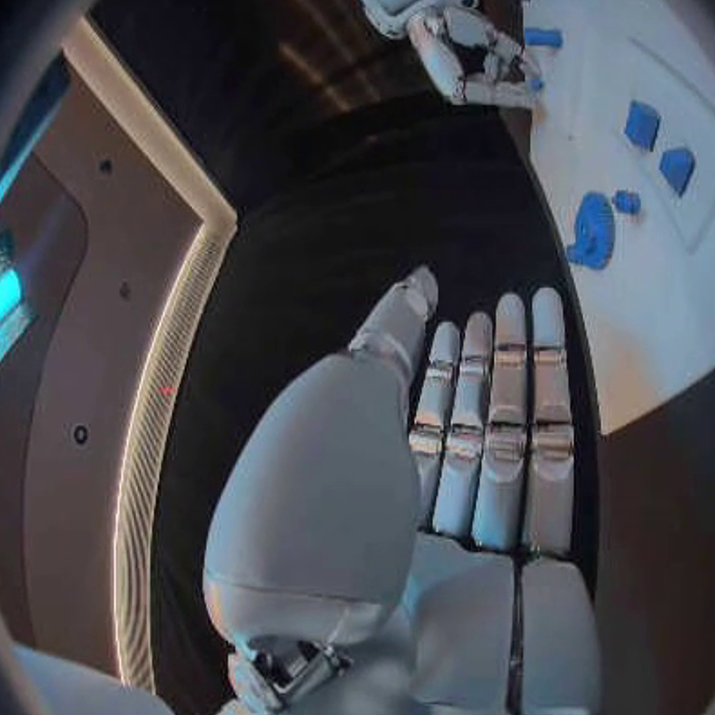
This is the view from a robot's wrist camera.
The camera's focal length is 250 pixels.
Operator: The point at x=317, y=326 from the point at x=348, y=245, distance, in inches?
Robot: The actual distance between the point at x=317, y=326 and the point at x=348, y=245 is close to 10.6 inches.
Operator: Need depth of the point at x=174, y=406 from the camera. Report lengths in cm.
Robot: Measured from the camera, the point at x=174, y=406 is 116.0 centimetres away.
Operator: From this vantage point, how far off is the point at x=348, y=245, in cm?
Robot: In camera coordinates, the point at x=348, y=245 has a depth of 85.4 centimetres.
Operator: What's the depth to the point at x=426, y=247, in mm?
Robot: The estimated depth of the point at x=426, y=247 from the camera is 692 millimetres.
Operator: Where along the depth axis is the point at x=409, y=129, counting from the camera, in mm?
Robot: The point at x=409, y=129 has a depth from the camera of 933 millimetres.
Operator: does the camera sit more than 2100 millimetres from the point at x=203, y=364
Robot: No.
